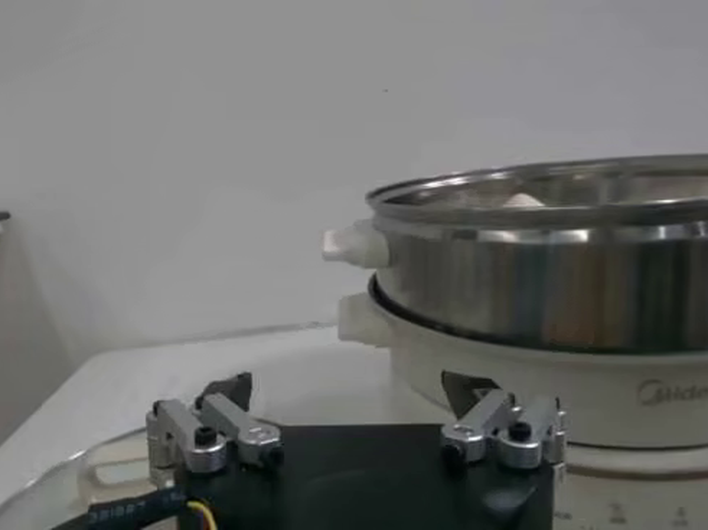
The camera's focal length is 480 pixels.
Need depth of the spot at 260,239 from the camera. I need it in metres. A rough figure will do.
0.67
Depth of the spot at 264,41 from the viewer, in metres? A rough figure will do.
0.60
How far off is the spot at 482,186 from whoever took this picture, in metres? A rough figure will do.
0.46
